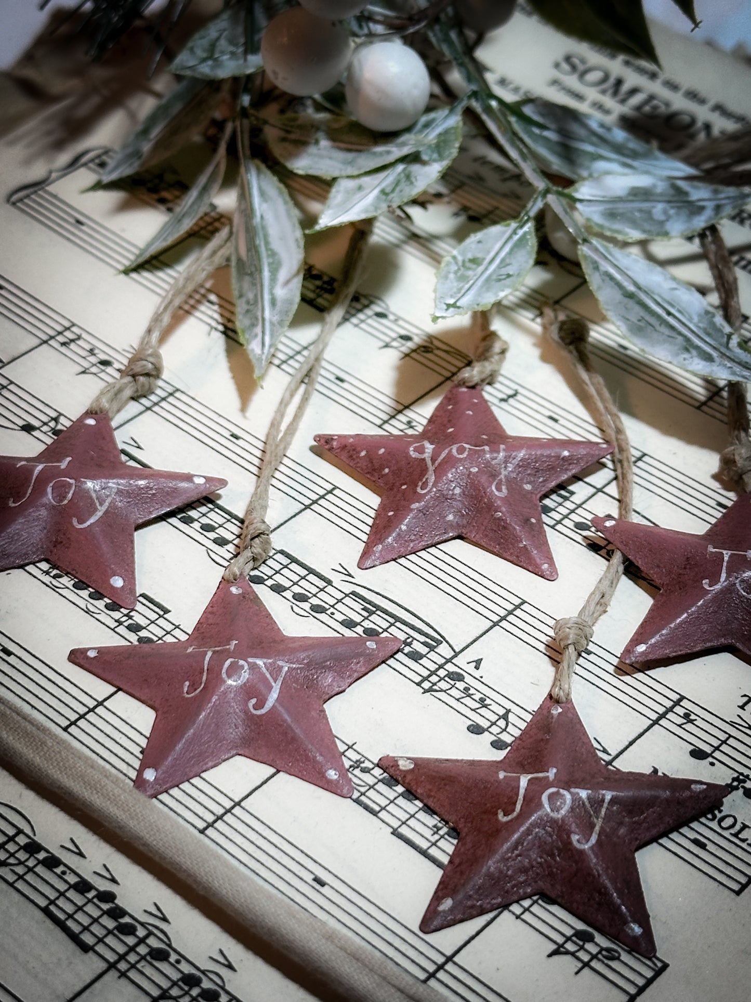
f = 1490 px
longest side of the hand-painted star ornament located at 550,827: 52 mm
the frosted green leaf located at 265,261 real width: 13 mm
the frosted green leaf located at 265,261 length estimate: 40 mm
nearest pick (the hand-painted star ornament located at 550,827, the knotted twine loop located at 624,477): The hand-painted star ornament
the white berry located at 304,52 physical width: 16 mm
